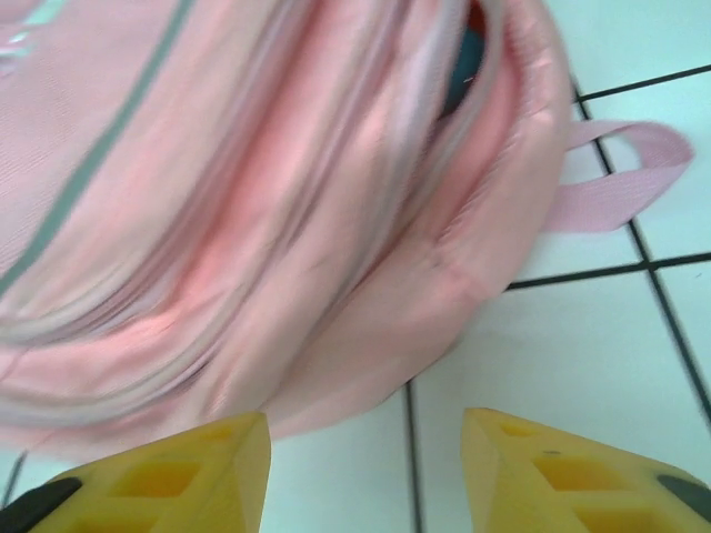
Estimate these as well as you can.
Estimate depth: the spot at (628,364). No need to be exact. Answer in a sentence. In camera coordinates, the spot at (628,364) has a depth of 157 millimetres.
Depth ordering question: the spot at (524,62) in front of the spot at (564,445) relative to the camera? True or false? false
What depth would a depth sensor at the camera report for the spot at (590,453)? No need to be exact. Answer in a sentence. The camera is separated from the spot at (590,453) by 69 millimetres.
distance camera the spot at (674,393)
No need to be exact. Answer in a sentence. The distance from the camera to the spot at (674,393) is 148 millimetres.
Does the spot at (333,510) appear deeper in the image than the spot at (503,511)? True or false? true
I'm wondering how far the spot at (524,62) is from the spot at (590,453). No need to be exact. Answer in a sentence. The spot at (590,453) and the spot at (524,62) sit about 152 millimetres from each other.
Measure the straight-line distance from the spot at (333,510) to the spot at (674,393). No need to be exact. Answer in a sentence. A string stretched from the spot at (333,510) to the spot at (674,393) would measure 127 millimetres.
